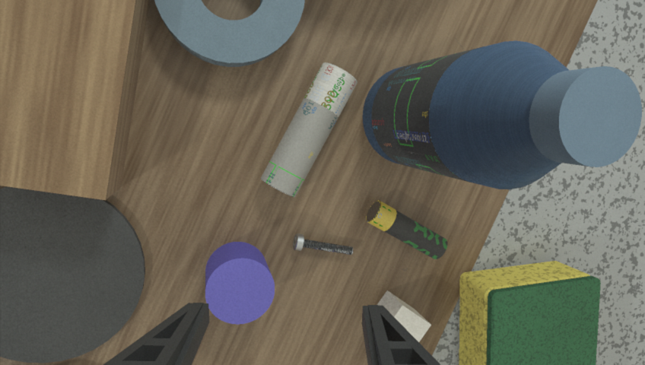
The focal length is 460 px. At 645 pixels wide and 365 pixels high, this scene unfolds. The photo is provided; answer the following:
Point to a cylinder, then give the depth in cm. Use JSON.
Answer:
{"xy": [238, 283], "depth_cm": 22.8}

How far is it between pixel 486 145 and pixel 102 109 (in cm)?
15.5

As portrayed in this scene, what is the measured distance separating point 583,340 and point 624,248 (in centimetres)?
8.7

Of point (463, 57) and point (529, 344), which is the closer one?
point (463, 57)

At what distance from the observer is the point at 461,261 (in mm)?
293

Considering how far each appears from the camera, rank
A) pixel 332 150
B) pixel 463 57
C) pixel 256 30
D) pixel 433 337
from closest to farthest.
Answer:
pixel 463 57
pixel 256 30
pixel 332 150
pixel 433 337

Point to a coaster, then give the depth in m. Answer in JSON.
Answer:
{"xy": [64, 274], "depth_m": 0.233}

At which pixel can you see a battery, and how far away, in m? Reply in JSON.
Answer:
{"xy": [309, 129], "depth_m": 0.236}

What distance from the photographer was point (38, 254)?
0.751 ft

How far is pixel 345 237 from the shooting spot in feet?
0.89

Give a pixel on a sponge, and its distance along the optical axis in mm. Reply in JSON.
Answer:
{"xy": [529, 315], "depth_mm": 266}

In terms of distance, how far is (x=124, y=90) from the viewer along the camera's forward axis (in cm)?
20.1

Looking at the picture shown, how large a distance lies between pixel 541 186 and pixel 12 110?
293 millimetres

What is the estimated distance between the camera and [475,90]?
6.47 inches

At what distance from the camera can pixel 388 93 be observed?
23.2cm

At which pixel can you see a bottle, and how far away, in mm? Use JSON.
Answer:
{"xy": [501, 115], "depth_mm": 157}

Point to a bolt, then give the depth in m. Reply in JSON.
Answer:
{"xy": [319, 245], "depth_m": 0.261}

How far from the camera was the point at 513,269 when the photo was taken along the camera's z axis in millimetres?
294

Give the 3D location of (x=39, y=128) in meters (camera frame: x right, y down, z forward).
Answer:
(-0.116, -0.022, 0.190)

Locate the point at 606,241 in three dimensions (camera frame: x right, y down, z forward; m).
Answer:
(0.196, 0.041, 0.320)

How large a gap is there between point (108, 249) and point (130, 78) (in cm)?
8.8

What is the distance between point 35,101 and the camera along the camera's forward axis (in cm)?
18.9

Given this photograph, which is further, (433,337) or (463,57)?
(433,337)
